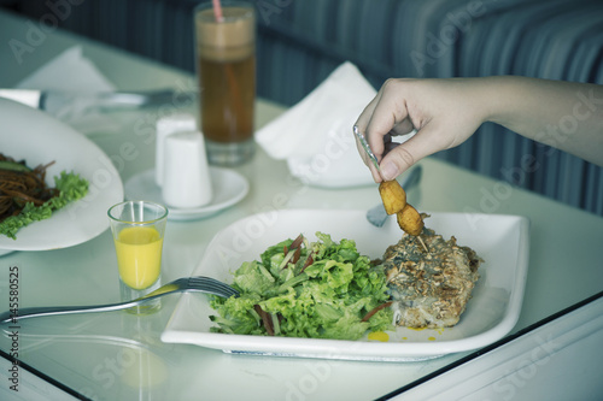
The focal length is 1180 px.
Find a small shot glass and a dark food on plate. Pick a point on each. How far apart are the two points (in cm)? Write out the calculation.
Small shot glass: pixel (139, 249), depth ≈ 90.7 cm
Dark food on plate: pixel (429, 279), depth ≈ 89.0 cm
Difference in the image plane ≈ 22.3 cm
Depth difference = 90.7 − 89.0 = 1.7 cm
Total distance = √(difference in the image plane² + depth difference²) = √(22.3² + 1.7²) = 22.4 cm
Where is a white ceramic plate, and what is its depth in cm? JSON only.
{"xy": [372, 242], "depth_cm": 100.9}
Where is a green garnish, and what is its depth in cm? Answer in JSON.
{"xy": [306, 293], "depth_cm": 86.4}
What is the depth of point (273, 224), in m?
1.019
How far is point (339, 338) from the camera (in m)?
0.857
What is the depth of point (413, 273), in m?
0.895
